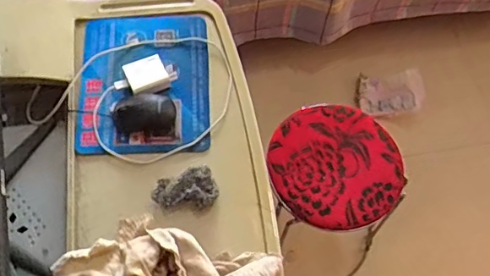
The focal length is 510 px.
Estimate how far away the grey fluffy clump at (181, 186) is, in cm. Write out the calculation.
Edges: (151, 193), (219, 193)
True size ≈ 9.8 cm
Apparent size = 219 - 151 = 68 px
Depth = focal length · true size / apparent size = 510 · 9.8 / 68 = 73.5 cm
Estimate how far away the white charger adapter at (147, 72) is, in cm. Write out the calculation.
Edges: (129, 86), (168, 72)
True size ≈ 6.7 cm
Apparent size = √((168 - 129)² + (86 - 72)²) = 41 px
Depth = focal length · true size / apparent size = 510 · 6.7 / 41 = 83.3 cm
